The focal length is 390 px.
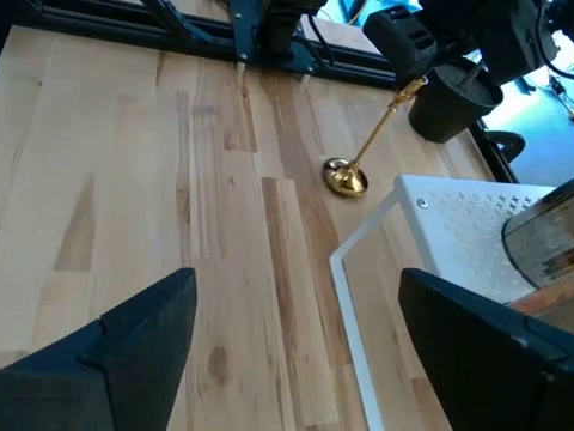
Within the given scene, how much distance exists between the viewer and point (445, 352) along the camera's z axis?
0.086 meters

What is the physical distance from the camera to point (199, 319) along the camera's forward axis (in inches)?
14.41

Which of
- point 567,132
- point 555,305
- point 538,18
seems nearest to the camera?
point 555,305

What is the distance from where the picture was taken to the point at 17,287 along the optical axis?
0.326m

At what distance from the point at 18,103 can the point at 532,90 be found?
3365 mm

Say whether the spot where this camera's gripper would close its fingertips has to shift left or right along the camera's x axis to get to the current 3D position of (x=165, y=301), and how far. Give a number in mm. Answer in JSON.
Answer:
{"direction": "left", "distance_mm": 31}

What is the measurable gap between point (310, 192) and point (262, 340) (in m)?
0.204

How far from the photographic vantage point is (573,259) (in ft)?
0.942

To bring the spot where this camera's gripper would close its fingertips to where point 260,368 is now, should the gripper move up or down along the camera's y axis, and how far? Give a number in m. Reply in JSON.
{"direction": "down", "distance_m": 0.124}

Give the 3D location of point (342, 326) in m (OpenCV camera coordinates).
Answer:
(0.058, 0.117, 0.413)

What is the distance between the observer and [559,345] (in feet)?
0.213

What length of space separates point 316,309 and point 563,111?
3.260m

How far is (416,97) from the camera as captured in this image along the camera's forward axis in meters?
0.642

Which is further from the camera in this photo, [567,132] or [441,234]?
[567,132]

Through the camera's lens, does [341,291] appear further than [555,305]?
Yes

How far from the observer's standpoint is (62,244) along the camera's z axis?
36.0 cm

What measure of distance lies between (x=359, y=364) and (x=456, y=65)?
0.493 metres

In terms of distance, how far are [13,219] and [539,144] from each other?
2892 mm

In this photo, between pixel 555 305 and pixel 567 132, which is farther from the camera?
pixel 567 132

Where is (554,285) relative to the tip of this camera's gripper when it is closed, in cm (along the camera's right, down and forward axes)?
(16.1, 2.5, 13.8)

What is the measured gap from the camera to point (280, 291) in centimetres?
41.0

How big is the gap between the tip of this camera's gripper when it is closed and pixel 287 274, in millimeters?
319

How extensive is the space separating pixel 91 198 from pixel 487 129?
2.089ft

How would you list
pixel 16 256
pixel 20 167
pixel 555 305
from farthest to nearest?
1. pixel 20 167
2. pixel 16 256
3. pixel 555 305

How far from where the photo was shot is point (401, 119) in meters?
0.656

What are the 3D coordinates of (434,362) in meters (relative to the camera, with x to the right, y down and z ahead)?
(0.034, 0.034, 0.091)

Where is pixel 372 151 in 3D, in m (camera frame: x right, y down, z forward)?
(0.127, -0.096, 0.587)
